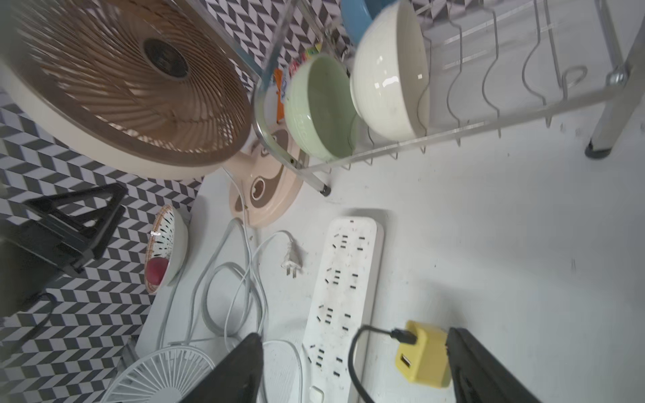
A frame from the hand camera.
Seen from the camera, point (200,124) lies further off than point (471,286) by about 7.9 centimeters.
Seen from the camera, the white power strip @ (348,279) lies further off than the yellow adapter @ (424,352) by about 8.6 centimeters.
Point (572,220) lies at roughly 19.0 centimeters from the camera.
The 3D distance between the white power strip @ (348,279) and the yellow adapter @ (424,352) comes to 10.3 centimeters.
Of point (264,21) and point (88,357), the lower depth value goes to point (264,21).
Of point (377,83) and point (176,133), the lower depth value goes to point (377,83).
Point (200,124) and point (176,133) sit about 3.4 centimeters from each other.
